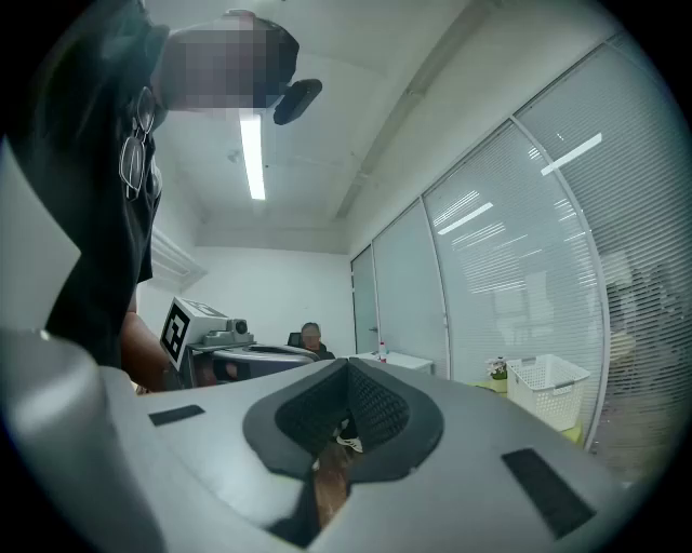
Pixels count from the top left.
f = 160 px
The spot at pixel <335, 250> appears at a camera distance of 127.8 inches.
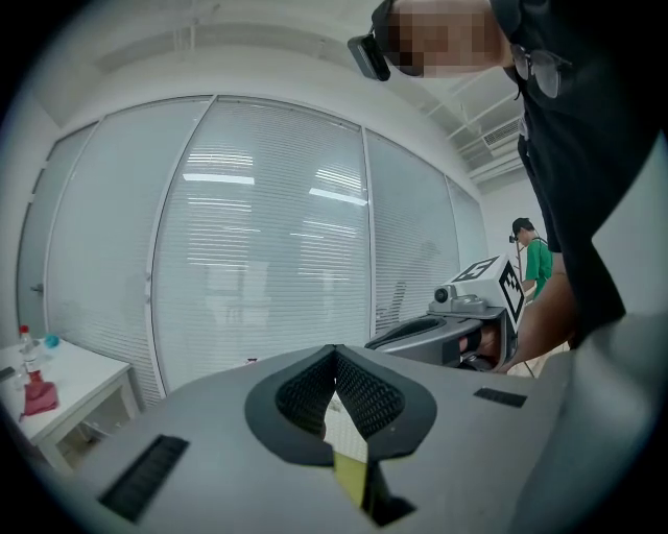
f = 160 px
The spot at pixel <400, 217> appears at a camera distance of 39.5 inches.
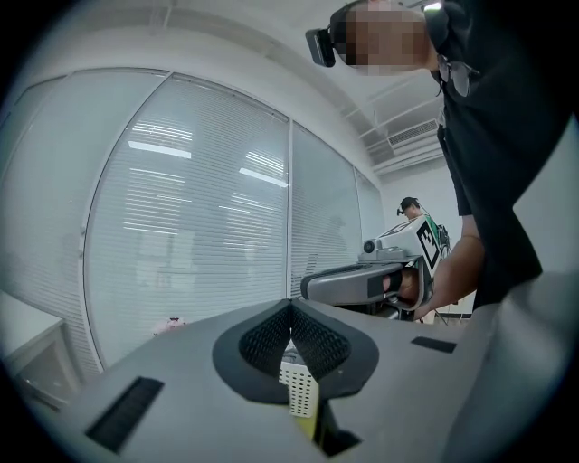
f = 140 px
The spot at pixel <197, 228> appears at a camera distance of 22.4 inches.
